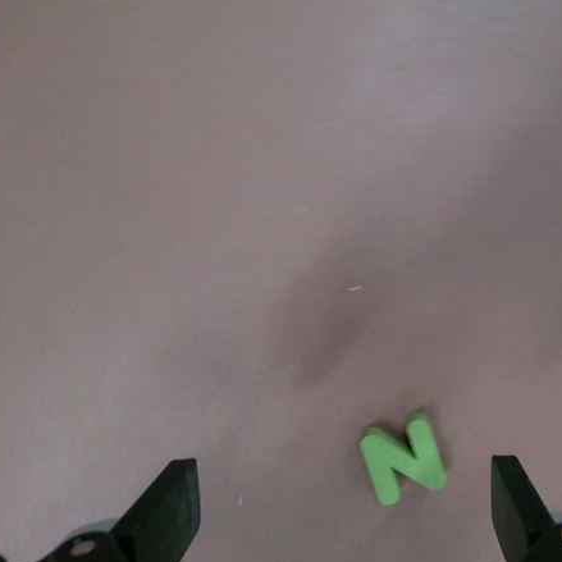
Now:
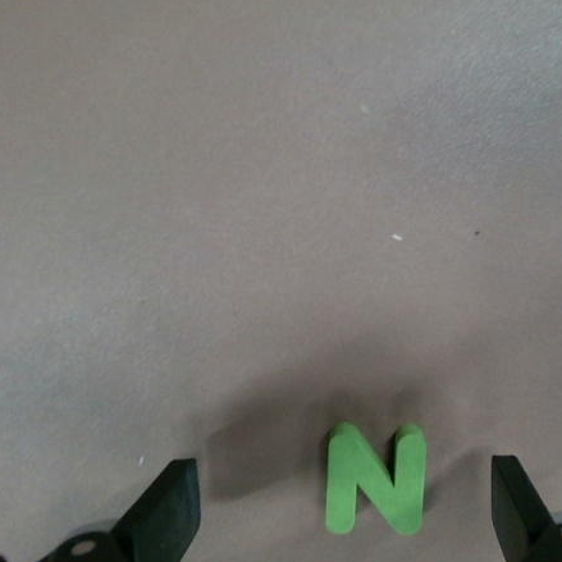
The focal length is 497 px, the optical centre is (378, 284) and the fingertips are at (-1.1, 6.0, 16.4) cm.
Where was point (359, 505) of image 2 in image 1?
[399, 481]
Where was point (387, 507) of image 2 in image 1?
[416, 474]
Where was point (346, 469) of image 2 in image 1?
[379, 458]
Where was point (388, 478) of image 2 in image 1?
[410, 455]
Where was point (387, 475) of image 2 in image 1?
[409, 454]
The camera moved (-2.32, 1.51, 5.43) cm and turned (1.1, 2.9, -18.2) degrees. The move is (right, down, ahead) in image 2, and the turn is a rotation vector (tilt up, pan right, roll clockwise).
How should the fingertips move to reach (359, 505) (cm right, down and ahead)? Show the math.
Match in image 1: (399, 481)
Lens distortion: small
Corrected for the turn = (399, 481) rotated by (-1.1, -2.9, 18.2) degrees = (310, 485)
Disparity in x = 310 - 359 = -49 px
Pixels from centre = 310 - 378 = -68 px
Depth = (focal length × move right - pixels from centre × move ahead) / disparity = (497 × (-2.32) - (-68) × 5.43) / (-49) = (-1153.04 - (-369.24)) / (-49) = -783.8 / (-49) = 16.0 cm
Right of the camera = (x - centre x) × depth / focal length = (359 - 378) × 16.0 / 497 = -0.6 cm
Down from the camera = (y - centre y) × depth / focal length = (505 - 284) × 16.0 / 497 = 7.1 cm
Offset = (right, down, depth) - fingertips = (-0.6, 7.1, 16.0) - (-1.1, 6.0, 16.4) = (0.5, 1.1, -0.4) cm
Between the fingers? maybe
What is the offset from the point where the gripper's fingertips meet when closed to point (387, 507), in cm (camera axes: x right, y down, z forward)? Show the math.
Match in image 1: (416, 474)
Lens distortion: small
Corrected for the turn = (416, 474) rotated by (-1.1, -2.9, 18.2) degrees = (328, 483)
Disparity in x = 328 - 387 = -59 px
Pixels from centre = 328 - 378 = -50 px
Depth = (focal length × move right - pixels from centre × move ahead) / disparity = (497 × (-2.32) - (-50) × 5.43) / (-59) = (-1153.04 - (-271.5)) / (-59) = -881.54 / (-59) = 14.9 cm
Right of the camera = (x - centre x) × depth / focal length = (387 - 378) × 14.9 / 497 = 0.3 cm
Down from the camera = (y - centre y) × depth / focal length = (507 - 284) × 14.9 / 497 = 6.7 cm
Offset = (right, down, depth) - fingertips = (0.3, 6.7, 14.9) - (-1.1, 6.0, 16.4) = (1.4, 0.7, -1.5) cm
Between the fingers? yes
